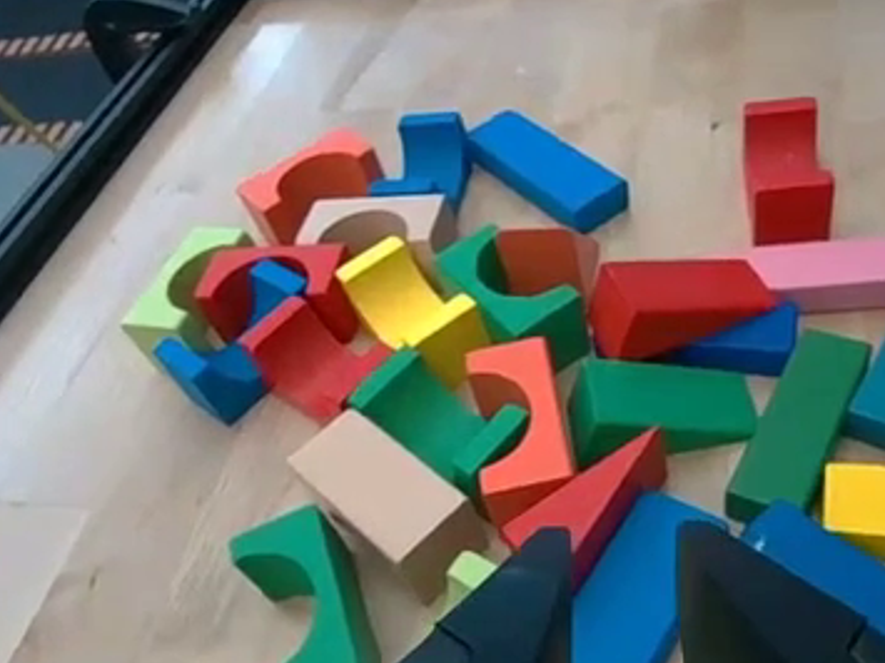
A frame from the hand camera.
To line up with the plain wooden block at (400, 504), the gripper must shift left.
The left-right offset of the green block at (803, 414) with respect to the end effector is 0.07 meters right.
